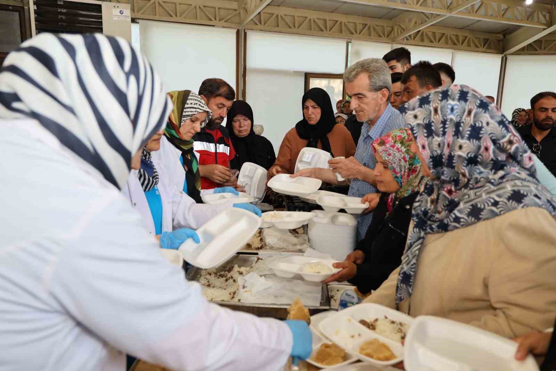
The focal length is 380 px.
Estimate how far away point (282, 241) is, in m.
1.982
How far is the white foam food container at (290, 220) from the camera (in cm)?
196.8
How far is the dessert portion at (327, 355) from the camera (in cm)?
101.7
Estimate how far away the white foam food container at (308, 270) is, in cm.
152.8
